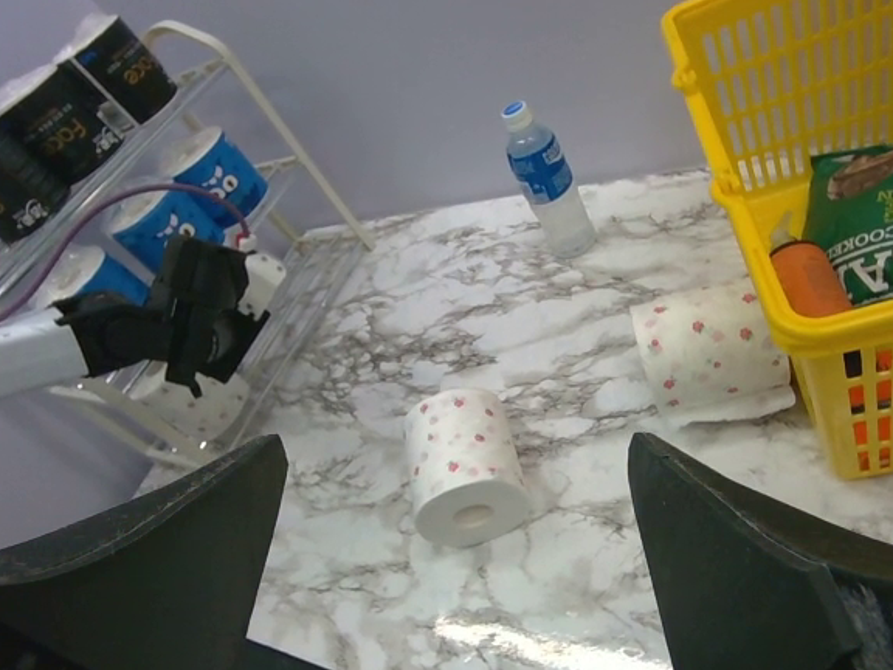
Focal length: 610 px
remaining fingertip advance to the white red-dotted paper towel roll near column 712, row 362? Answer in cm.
The white red-dotted paper towel roll near column 712, row 362 is 25.6 centimeters ahead.
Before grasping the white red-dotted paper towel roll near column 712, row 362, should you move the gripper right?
yep
